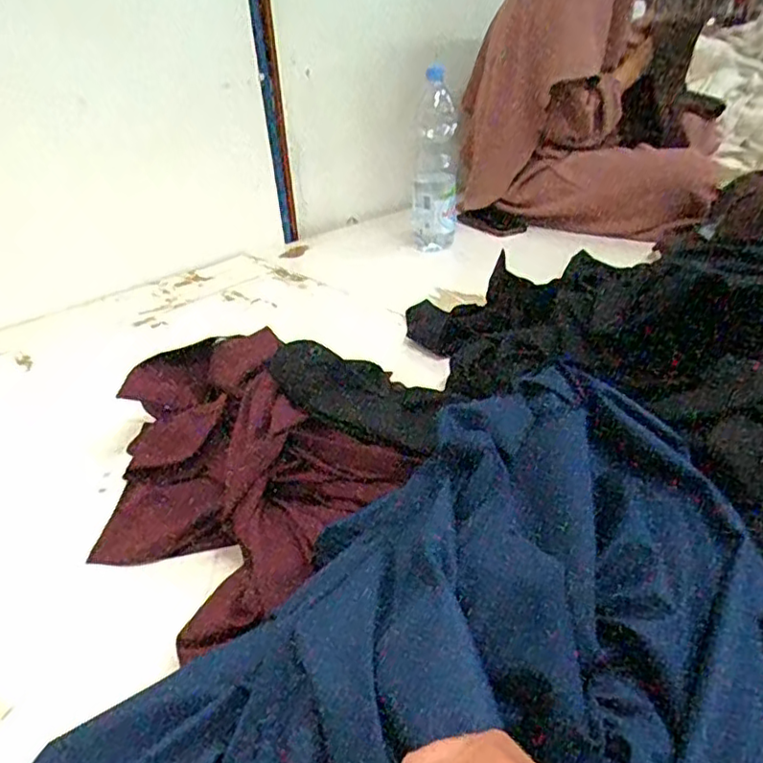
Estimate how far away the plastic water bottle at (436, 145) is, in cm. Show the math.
Opposite edges: (436, 64), (433, 251)
Physical span ≈ 37.5 cm
Span in the image = √((436 − 433)² + (251 − 64)²) = 187 px
Focal length ≈ 650 px
Distance = focal length × physical span ÷ span in the image = 650 × 37.5 ÷ 187 = 130.3 cm
